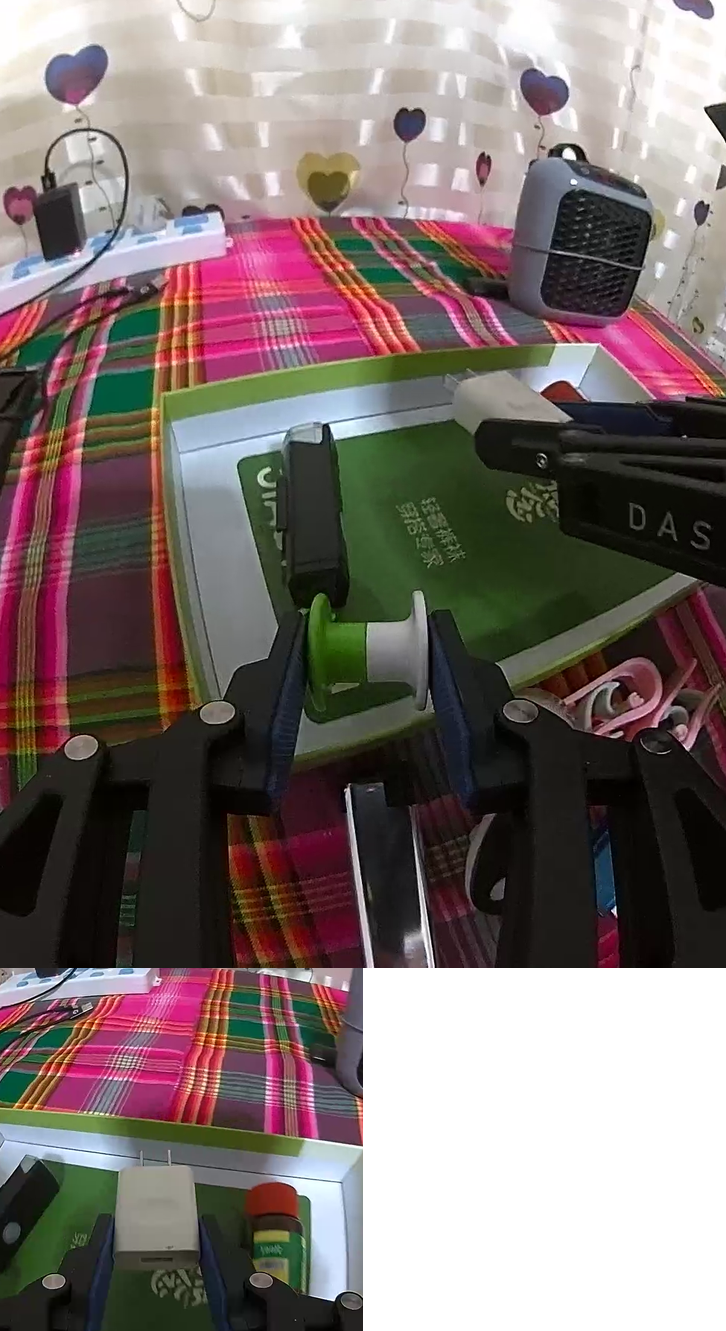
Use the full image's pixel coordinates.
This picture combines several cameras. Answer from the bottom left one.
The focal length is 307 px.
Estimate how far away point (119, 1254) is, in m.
0.107
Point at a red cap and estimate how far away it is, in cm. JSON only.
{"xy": [271, 1199], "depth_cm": 13.1}
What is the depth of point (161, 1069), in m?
0.244
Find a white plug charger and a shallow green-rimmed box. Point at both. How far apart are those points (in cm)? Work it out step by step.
White plug charger: pixel (156, 1225), depth ≈ 11.0 cm
Shallow green-rimmed box: pixel (355, 1190), depth ≈ 14.0 cm
Gap across the image ≈ 10.9 cm
Depth gap = 14.0 − 11.0 = 3.0 cm
Distance = √(gap across the image² + depth gap²) = √(10.9² + 3.0²) = 11.3 cm
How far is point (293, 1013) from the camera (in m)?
0.296
